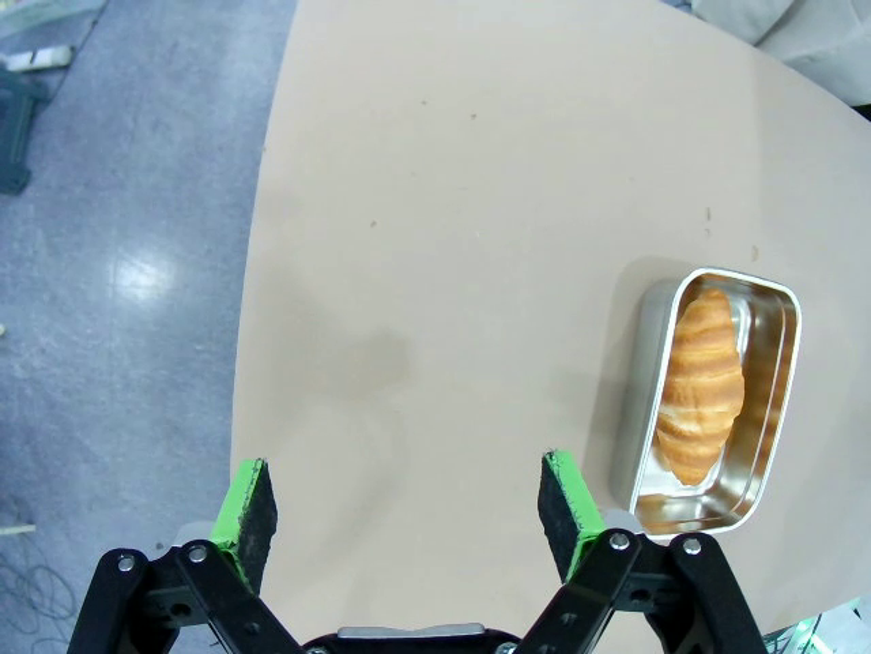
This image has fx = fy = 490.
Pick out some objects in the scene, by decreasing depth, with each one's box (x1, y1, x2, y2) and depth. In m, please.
1. silver metal tray: [611, 268, 800, 537]; 0.320 m
2. croissant: [656, 289, 744, 485]; 0.300 m

